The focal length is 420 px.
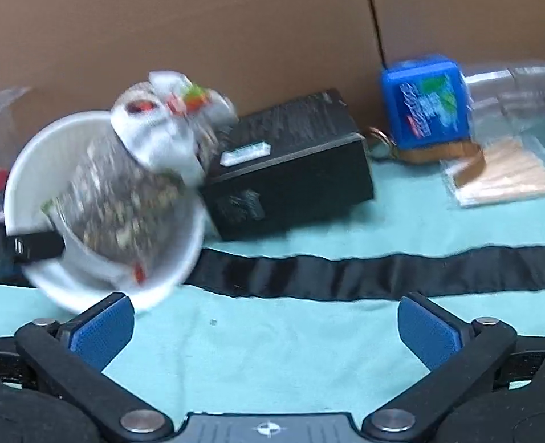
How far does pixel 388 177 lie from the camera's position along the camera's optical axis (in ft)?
0.961

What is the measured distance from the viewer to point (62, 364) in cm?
7.1

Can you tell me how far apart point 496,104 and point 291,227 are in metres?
0.169

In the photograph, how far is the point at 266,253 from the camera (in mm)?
255

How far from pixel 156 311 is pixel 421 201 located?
0.174 meters

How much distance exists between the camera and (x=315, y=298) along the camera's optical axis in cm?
21.5

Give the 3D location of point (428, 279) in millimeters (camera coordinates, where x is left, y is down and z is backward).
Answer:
(-79, 30, -205)

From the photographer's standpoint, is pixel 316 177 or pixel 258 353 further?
pixel 316 177

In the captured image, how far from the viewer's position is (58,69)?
369mm

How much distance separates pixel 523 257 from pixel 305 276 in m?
0.119

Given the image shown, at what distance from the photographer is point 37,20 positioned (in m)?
0.340

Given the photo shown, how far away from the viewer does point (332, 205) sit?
0.831 ft

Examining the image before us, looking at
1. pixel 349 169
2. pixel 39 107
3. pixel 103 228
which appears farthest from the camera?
pixel 39 107

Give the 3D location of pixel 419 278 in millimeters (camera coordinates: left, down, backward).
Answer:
(-74, 29, -206)

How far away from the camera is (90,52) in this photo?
0.351 metres

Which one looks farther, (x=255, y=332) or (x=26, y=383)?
(x=255, y=332)

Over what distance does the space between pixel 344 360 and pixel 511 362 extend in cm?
10.7

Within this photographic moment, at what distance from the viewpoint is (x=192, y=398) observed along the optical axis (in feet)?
0.590

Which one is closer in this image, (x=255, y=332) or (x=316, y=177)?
(x=255, y=332)

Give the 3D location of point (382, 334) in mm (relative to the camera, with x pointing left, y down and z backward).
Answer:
(-50, 52, -186)

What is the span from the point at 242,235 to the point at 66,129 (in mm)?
125

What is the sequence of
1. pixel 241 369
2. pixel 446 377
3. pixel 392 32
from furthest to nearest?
pixel 392 32, pixel 241 369, pixel 446 377

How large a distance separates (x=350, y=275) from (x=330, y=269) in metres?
0.012
